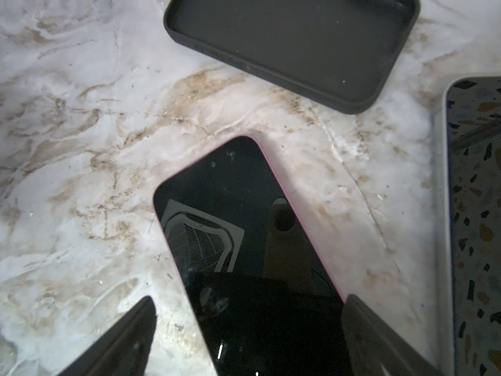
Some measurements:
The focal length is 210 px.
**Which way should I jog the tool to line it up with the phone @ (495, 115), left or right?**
right

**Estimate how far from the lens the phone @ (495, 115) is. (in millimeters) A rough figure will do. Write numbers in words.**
ninety-nine millimetres

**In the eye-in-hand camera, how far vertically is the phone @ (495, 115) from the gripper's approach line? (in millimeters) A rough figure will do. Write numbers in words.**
up seventy-one millimetres

